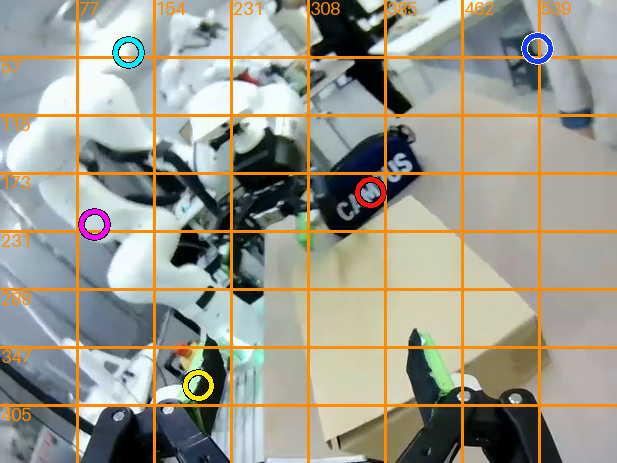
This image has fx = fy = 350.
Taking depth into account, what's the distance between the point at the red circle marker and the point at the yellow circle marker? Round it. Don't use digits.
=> fifty-two centimetres
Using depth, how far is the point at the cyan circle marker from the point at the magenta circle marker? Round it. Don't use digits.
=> three hundred eighty-seven centimetres
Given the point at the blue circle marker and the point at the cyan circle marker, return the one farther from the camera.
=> the point at the cyan circle marker
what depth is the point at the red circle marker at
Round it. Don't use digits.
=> fifty-nine centimetres
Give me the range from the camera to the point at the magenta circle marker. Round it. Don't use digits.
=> sixty-eight centimetres
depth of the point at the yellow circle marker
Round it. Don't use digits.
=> eleven centimetres
